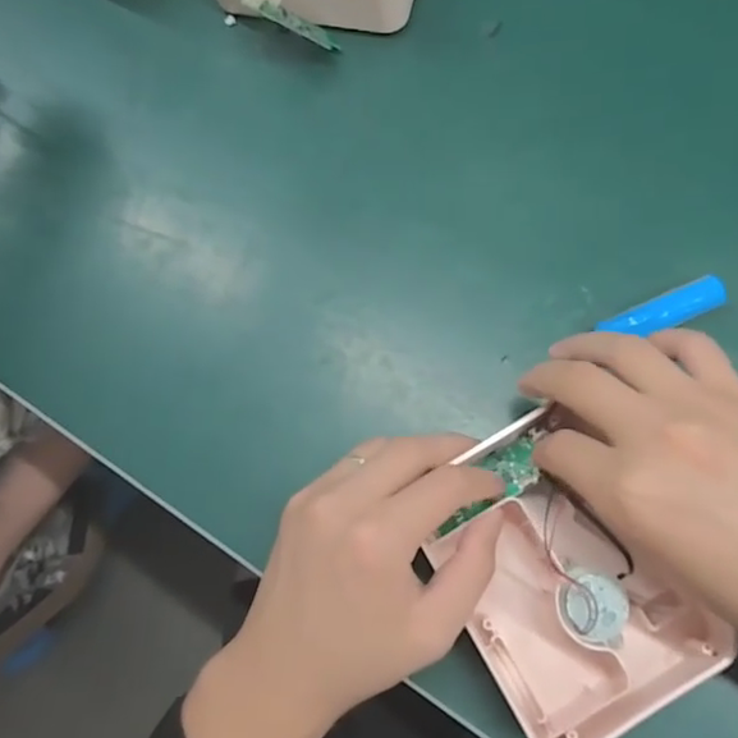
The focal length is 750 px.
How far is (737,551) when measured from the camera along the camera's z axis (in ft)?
0.863

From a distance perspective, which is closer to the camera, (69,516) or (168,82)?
(168,82)

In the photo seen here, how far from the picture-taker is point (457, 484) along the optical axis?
33.5cm

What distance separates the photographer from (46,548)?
0.886 m

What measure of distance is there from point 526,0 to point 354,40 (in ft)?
0.363

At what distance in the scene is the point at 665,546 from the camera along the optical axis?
0.269 meters

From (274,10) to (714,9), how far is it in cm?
27.0

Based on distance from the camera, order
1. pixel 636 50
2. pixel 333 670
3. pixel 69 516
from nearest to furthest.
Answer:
pixel 333 670 → pixel 636 50 → pixel 69 516

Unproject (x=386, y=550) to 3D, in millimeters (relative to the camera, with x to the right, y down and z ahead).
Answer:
(8, 72, 309)

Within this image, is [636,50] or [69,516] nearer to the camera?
[636,50]

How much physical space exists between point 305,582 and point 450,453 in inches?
3.41

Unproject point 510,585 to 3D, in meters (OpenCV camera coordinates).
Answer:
(0.070, 0.105, 0.377)

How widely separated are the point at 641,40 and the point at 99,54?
349 mm

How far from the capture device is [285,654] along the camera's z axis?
318 mm

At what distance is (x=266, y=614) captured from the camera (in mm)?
333

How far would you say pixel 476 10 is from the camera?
0.451 metres

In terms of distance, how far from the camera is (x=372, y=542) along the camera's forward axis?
307mm

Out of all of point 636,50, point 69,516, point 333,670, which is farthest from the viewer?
point 69,516

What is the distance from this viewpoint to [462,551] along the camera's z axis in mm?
331

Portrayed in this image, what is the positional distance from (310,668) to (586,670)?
131 millimetres

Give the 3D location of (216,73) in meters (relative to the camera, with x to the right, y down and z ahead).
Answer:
(-0.097, -0.190, 0.468)

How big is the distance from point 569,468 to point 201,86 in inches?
13.11
